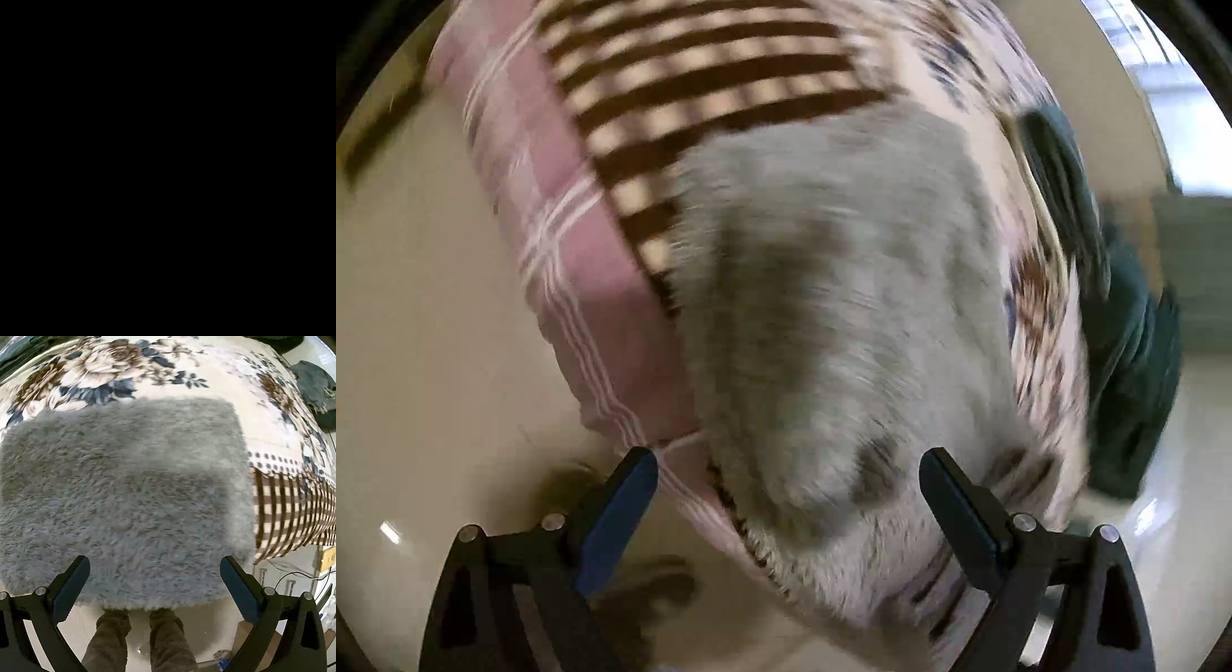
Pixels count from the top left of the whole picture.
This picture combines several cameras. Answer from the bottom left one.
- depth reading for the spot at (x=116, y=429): 13.1 centimetres
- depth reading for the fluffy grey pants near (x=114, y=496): 13.7 centimetres
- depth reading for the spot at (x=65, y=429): 12.4 centimetres
